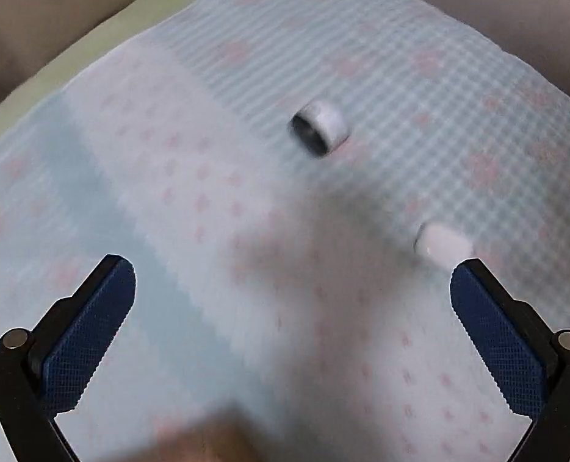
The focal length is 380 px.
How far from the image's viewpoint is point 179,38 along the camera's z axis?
484mm

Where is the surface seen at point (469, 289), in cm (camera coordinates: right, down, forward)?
(5.3, 1.9, 10.1)

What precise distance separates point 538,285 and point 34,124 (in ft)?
2.26

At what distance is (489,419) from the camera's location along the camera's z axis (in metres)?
0.29

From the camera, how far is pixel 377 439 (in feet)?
0.99

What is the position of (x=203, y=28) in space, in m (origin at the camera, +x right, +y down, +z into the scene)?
(-0.123, -0.290, 0.486)

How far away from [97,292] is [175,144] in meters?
0.36

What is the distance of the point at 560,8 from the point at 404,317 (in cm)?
50.1

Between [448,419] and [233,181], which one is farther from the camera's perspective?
[233,181]

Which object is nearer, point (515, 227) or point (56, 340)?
point (56, 340)

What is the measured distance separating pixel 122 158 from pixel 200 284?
0.618ft

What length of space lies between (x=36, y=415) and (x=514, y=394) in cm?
10.0

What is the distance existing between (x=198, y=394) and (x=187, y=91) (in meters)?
0.36

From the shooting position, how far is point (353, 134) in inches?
15.80

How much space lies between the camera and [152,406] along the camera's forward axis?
1.099 feet

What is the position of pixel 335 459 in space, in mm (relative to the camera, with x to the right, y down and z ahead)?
(44, 215, 301)

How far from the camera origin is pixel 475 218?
352 mm

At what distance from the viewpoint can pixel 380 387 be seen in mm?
319

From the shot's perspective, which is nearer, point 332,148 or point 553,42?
point 332,148

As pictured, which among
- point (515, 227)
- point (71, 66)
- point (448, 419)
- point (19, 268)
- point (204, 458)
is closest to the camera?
point (204, 458)

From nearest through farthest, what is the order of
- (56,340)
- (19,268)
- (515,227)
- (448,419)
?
(56,340), (448,419), (515,227), (19,268)

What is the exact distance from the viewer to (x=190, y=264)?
37.8 centimetres

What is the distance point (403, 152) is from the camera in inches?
15.23
